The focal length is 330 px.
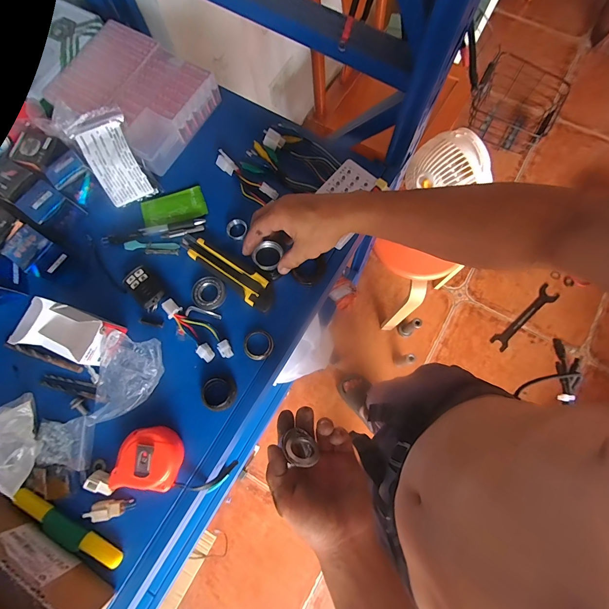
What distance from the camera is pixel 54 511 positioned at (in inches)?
14.73

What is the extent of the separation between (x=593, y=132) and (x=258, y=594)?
218.8cm

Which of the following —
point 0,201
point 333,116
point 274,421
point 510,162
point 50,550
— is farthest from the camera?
point 510,162

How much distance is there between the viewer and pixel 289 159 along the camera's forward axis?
18.77 inches

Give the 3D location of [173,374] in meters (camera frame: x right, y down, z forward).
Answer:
(-0.165, 0.088, 0.410)

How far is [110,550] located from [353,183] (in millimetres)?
533

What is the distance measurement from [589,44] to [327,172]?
1875 mm

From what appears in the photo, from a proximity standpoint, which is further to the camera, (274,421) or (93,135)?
(274,421)

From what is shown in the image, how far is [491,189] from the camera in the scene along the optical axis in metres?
0.327

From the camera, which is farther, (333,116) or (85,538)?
(333,116)

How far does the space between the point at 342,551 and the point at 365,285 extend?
3.493ft

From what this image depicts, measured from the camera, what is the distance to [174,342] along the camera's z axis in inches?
16.60

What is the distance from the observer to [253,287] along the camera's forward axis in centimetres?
42.6

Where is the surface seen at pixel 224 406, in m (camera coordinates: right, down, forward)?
(-0.098, 0.125, 0.399)

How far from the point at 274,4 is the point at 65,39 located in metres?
0.327

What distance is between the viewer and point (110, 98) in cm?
45.4

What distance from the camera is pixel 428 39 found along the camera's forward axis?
1.067 ft

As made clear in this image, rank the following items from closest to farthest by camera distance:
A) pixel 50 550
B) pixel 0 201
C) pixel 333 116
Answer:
pixel 50 550, pixel 0 201, pixel 333 116

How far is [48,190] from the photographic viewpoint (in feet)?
1.383

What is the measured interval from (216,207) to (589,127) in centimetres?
171.5

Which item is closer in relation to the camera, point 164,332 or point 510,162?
point 164,332

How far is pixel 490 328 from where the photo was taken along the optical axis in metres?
1.237

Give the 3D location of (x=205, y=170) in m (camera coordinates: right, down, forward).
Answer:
(-0.145, -0.195, 0.477)
